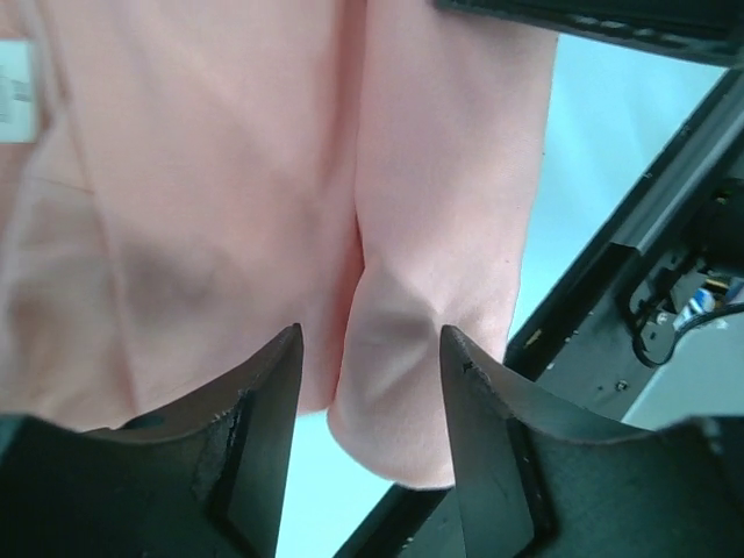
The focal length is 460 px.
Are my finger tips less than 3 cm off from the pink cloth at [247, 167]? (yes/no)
no
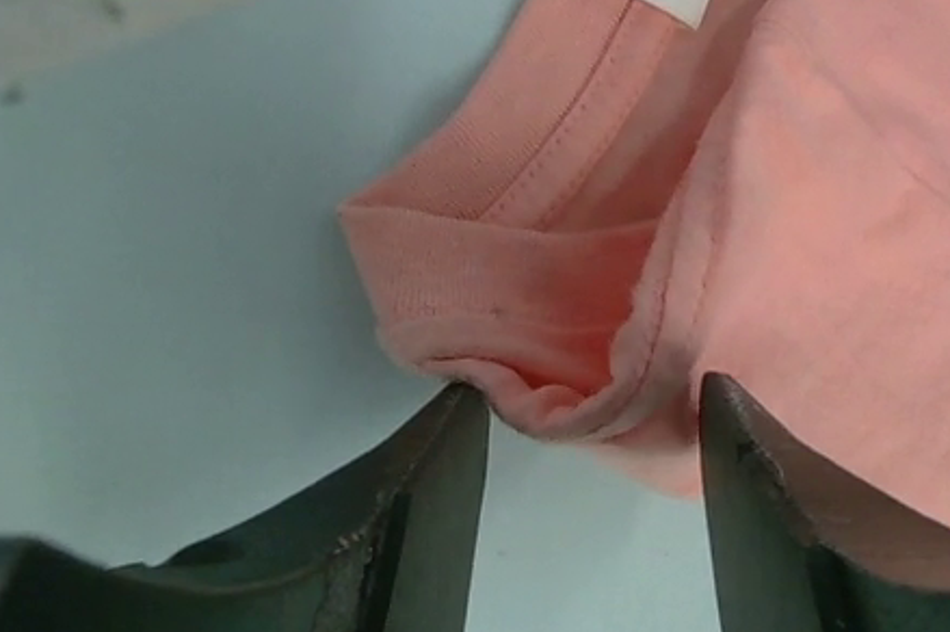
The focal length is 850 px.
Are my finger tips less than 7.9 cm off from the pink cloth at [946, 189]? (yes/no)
no
